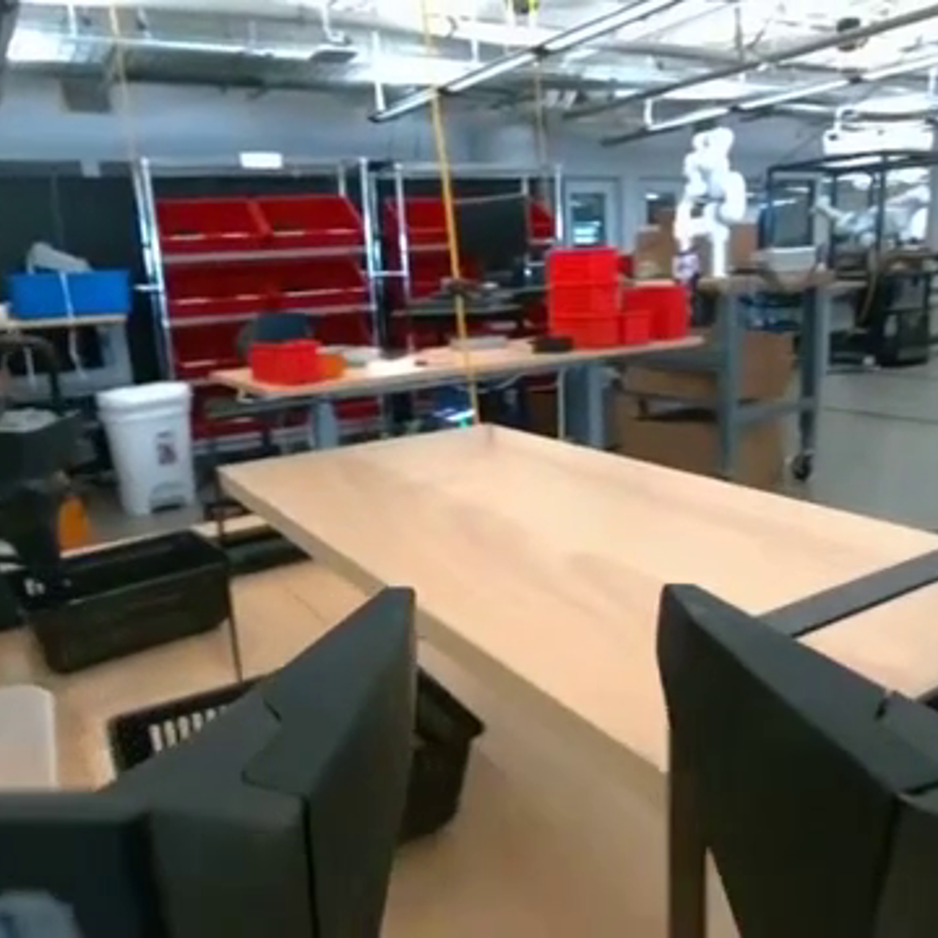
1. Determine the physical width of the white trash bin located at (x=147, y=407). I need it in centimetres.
31.3 centimetres
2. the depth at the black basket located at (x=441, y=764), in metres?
0.385 metres
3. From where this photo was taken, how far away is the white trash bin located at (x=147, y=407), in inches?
141.5 inches
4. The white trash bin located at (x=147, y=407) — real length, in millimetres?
526 millimetres
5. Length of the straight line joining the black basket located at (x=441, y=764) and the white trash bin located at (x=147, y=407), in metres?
3.490 metres
